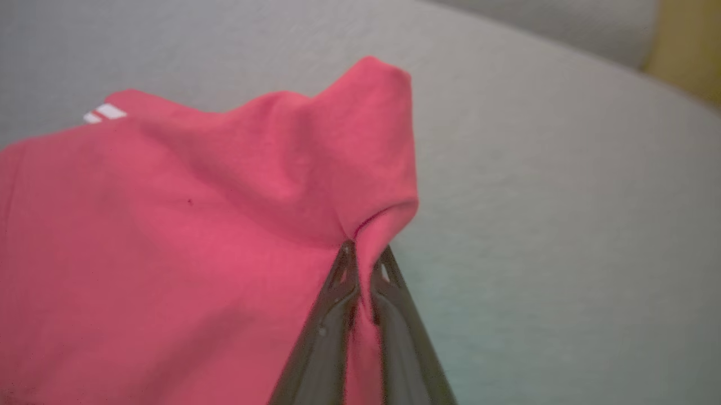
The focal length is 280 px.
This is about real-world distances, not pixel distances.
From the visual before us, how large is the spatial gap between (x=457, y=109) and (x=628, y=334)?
7.07 inches

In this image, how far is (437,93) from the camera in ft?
0.67

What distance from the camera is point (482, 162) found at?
18.6cm

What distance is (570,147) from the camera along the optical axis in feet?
0.65

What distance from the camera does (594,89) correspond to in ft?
0.74

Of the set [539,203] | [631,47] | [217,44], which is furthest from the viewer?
[631,47]

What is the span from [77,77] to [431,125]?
260mm

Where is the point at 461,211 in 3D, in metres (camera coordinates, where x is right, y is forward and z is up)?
(0.063, 0.173, 0.008)

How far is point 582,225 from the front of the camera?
0.584ft

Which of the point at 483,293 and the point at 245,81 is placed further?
the point at 245,81

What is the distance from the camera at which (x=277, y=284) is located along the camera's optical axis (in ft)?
0.44

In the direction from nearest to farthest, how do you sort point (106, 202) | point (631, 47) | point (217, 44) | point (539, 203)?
point (106, 202) < point (539, 203) < point (217, 44) < point (631, 47)

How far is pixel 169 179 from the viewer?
15.6cm

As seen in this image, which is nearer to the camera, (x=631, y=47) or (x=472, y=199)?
(x=472, y=199)

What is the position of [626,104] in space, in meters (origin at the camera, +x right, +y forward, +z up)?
(0.224, 0.224, 0.102)

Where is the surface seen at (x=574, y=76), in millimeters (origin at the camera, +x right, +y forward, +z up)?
(182, 229, 127)

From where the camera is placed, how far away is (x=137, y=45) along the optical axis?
20.4 cm

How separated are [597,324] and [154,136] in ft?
0.93

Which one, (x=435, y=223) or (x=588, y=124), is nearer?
(x=435, y=223)

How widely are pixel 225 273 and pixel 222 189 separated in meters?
0.05

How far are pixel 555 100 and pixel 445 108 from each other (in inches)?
3.73

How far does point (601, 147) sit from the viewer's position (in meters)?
0.20

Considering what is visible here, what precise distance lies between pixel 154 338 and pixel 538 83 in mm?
307
